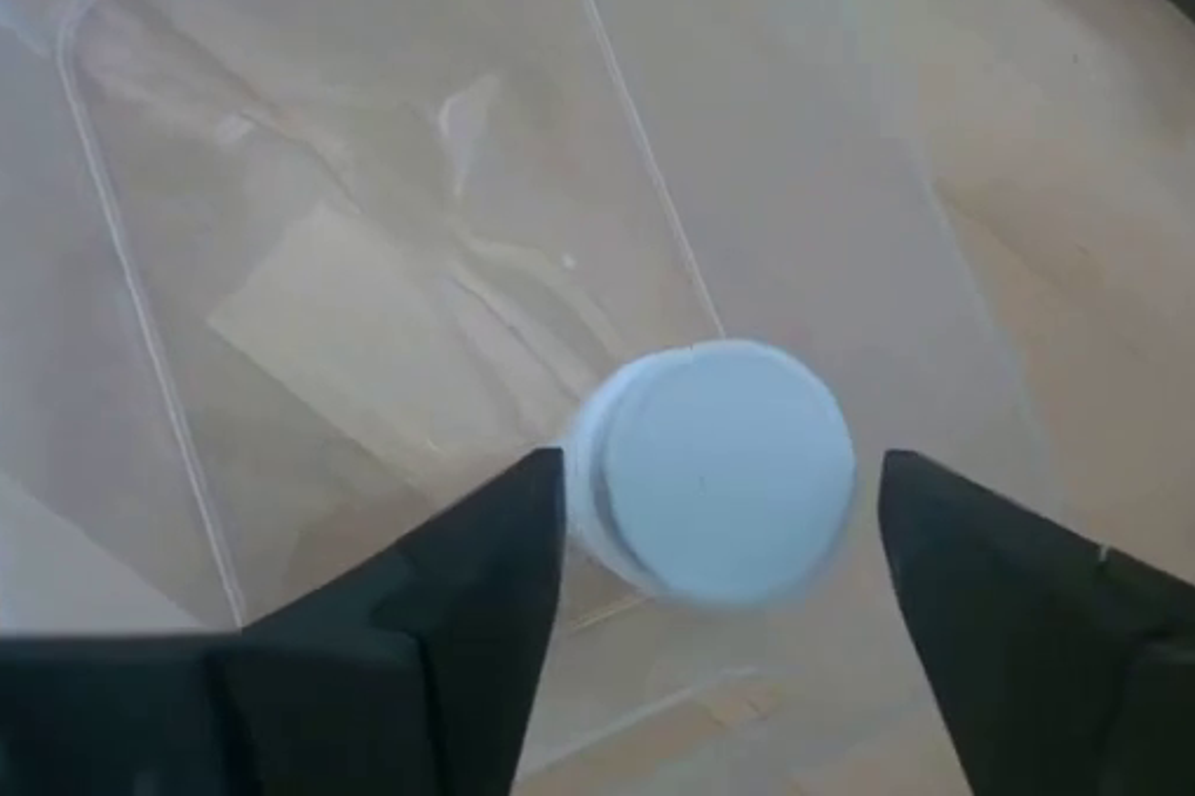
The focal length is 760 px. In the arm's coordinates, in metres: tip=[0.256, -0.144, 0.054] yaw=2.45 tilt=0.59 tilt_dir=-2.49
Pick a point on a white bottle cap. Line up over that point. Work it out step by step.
White bottle cap: at (710, 447)
Spot straight below the gripper: (725, 504)
Gap right in the image: about -0.005 m
Gap up in the image: about 0.008 m
Image right, in the arm's axes = (cos(yaw), sin(yaw)) = (cos(2.45), sin(2.45)) = (-0.770, 0.638)
Image up, in the arm's axes = (-sin(yaw), cos(yaw)) = (-0.638, -0.770)
Move = gap right * image right + gap up * image up = -0.005 * (-0.770, 0.638) + 0.008 * (-0.638, -0.770) = (-0.001, -0.009) m
New position = tip + move = (0.256, -0.144) + (-0.001, -0.009) = (0.255, -0.153) m
Distance to move = sqrt((-0.001)^2 + (-0.009)^2) = 0.009 m
Lined up already (within 0.02 m)? 0.009 < 0.02, so yes
